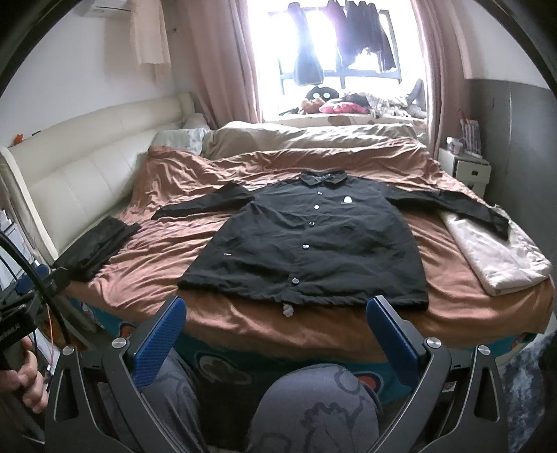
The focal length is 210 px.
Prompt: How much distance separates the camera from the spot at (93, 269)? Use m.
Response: About 0.490 metres from the camera.

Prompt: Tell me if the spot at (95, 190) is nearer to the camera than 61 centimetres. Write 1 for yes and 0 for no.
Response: 0

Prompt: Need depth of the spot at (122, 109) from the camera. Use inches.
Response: Around 40.0 inches.

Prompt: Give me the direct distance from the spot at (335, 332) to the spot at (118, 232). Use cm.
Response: ~75.7 centimetres

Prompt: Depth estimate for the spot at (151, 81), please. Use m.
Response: I'd estimate 1.318 metres.

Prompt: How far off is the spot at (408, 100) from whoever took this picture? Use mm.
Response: 1520 millimetres from the camera.

